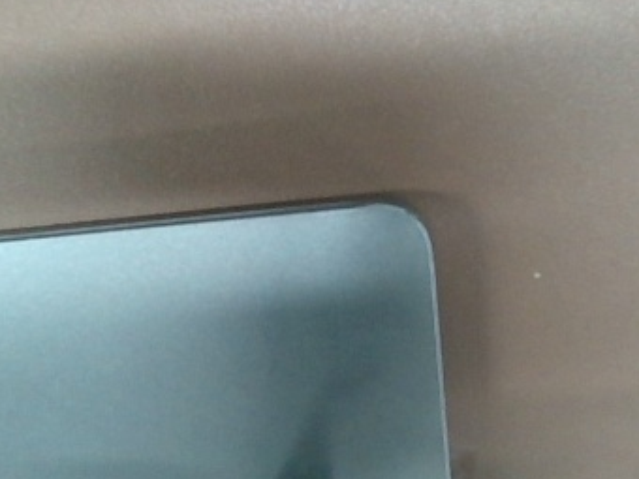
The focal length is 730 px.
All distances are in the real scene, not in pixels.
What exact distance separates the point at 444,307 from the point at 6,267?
9.0 cm

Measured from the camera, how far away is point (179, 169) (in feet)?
0.49

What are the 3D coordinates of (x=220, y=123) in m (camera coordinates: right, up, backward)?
(-0.019, 0.023, -0.146)

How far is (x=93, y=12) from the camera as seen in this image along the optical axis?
5.62 inches

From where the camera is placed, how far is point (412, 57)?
0.14 meters

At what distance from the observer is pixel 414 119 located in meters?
0.14

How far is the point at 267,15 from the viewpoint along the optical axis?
0.14 metres

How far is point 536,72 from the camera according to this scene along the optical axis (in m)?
0.14

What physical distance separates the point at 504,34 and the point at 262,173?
54 millimetres

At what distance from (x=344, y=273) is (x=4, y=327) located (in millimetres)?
72

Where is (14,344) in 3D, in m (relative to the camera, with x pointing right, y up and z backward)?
(-0.064, -0.022, -0.154)

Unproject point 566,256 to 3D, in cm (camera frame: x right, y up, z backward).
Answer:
(5.1, -0.4, -14.7)

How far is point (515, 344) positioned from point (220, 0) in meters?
0.09

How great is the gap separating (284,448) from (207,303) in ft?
0.12

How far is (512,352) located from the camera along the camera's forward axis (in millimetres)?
154

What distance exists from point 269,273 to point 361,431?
40 mm

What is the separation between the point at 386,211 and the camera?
0.454 feet

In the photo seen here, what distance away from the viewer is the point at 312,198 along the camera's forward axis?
148 millimetres
